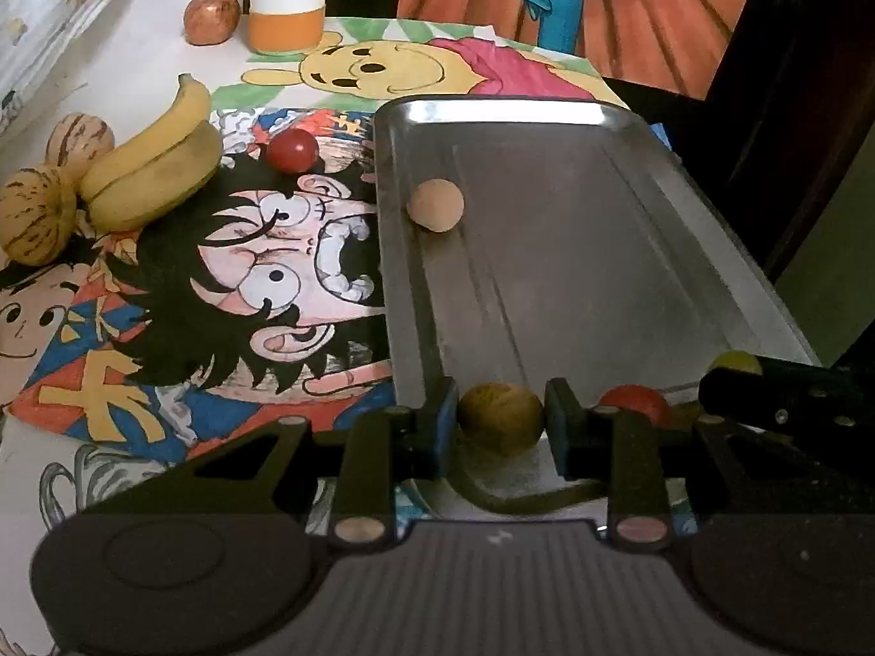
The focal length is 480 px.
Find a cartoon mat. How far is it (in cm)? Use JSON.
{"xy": [238, 278], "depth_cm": 20.1}
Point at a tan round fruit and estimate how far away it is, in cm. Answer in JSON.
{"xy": [436, 205], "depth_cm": 23.8}
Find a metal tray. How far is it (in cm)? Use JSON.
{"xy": [592, 238], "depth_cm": 27.0}
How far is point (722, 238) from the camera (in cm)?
27.1
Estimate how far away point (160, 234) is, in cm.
20.8
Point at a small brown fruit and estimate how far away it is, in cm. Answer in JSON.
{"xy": [500, 417], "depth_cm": 13.6}
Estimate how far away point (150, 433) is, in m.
0.134
